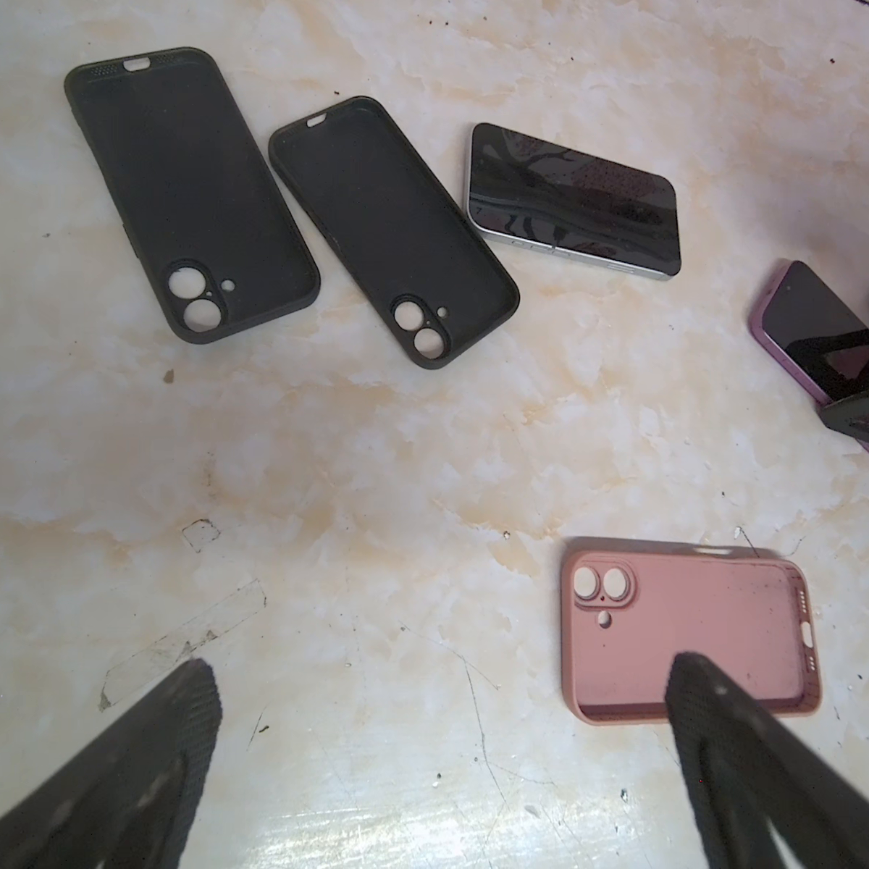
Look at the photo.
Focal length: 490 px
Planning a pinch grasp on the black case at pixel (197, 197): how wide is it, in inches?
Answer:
3.0 inches
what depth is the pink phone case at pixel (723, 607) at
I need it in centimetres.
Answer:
26.6 centimetres
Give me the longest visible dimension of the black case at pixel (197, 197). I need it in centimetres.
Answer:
14.4 centimetres
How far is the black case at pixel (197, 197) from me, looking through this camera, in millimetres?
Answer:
245 millimetres
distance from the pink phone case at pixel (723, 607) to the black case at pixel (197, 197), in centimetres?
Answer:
34.4 centimetres
